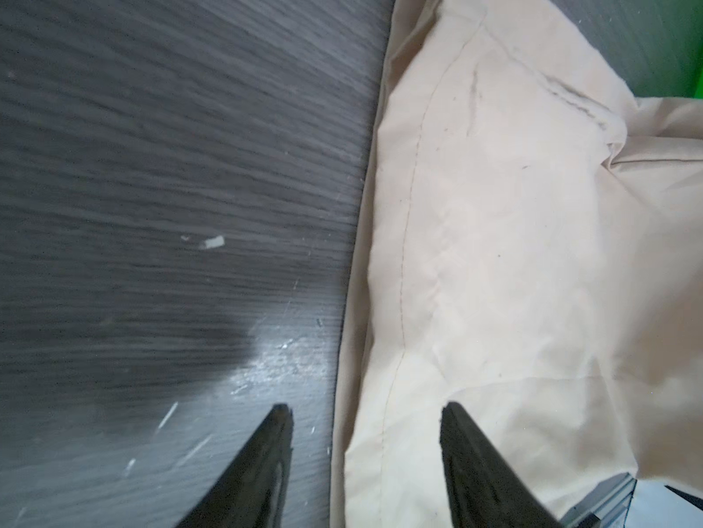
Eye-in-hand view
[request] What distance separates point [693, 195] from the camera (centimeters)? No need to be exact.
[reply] 19 cm.
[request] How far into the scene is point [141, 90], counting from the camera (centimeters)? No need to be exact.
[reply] 8 cm.
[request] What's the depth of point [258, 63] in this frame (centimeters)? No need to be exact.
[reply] 9 cm.
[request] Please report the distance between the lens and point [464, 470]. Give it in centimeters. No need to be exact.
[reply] 8 cm.
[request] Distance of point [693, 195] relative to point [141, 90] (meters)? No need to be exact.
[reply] 0.31 m.
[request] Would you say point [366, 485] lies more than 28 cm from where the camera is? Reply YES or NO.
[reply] NO.
